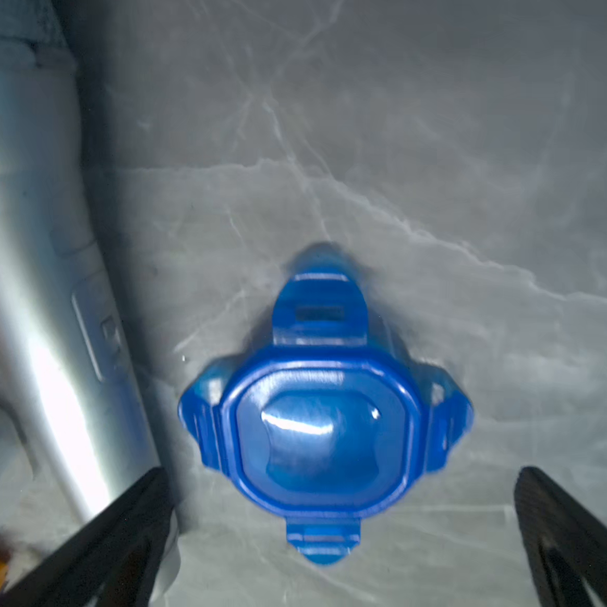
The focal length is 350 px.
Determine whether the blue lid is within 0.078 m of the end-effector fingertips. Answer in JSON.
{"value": true}
